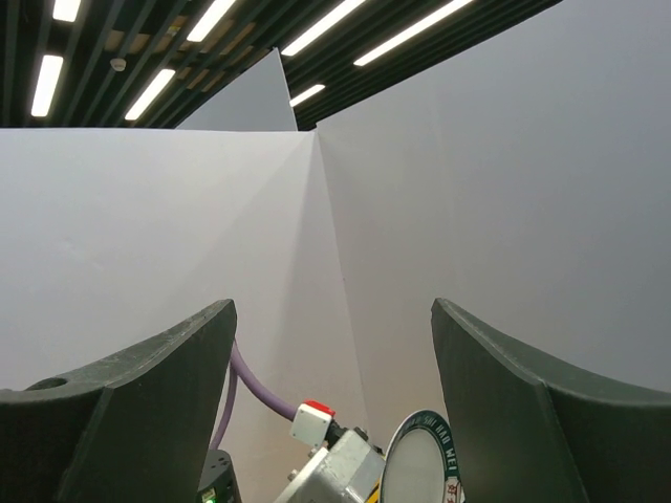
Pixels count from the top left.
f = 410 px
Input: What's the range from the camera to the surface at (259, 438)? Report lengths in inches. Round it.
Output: Around 40 in.
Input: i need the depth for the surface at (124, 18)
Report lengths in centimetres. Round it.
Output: Around 246 cm.
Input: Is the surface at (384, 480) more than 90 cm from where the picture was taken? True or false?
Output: False.
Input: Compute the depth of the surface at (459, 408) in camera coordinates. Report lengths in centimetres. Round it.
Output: Around 12 cm.
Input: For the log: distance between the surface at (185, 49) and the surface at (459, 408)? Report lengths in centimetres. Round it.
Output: Around 346 cm.
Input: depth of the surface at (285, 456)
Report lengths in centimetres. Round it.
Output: Around 106 cm.
